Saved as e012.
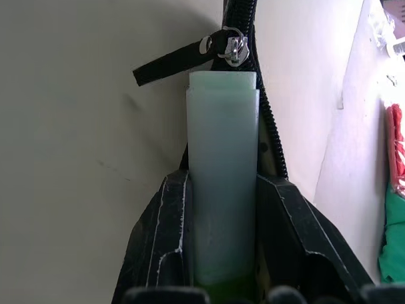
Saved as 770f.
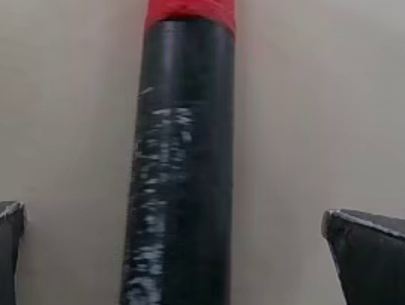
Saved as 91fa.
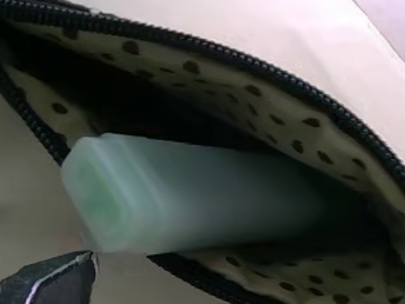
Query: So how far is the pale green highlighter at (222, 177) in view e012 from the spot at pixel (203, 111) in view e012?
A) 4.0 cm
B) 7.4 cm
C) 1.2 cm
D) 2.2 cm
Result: D) 2.2 cm
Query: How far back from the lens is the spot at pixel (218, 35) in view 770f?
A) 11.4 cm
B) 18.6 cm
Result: A) 11.4 cm
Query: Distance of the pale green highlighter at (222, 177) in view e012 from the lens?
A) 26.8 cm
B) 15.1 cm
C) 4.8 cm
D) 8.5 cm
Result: D) 8.5 cm
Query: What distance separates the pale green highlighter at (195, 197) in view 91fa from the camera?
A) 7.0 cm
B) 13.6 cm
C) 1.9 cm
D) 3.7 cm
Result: B) 13.6 cm
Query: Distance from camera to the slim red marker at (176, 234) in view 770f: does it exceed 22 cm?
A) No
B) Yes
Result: A) No
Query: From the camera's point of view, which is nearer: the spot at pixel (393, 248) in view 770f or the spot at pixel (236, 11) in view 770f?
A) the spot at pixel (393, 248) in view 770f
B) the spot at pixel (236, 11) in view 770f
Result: A) the spot at pixel (393, 248) in view 770f
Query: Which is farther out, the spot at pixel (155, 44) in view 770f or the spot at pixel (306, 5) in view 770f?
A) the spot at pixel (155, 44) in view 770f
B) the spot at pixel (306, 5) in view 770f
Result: B) the spot at pixel (306, 5) in view 770f
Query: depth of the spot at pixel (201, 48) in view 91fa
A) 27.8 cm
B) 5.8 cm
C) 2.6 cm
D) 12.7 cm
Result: D) 12.7 cm
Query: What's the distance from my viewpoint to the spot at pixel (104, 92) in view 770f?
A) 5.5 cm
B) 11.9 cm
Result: B) 11.9 cm
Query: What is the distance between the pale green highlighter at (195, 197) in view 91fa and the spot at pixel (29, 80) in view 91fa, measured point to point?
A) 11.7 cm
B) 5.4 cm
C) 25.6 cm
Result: B) 5.4 cm
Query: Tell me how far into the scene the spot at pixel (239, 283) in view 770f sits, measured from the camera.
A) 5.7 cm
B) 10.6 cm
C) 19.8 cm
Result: B) 10.6 cm
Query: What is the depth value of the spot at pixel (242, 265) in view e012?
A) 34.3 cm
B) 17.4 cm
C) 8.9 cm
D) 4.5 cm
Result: C) 8.9 cm
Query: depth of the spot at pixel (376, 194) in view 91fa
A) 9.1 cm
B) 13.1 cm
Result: B) 13.1 cm
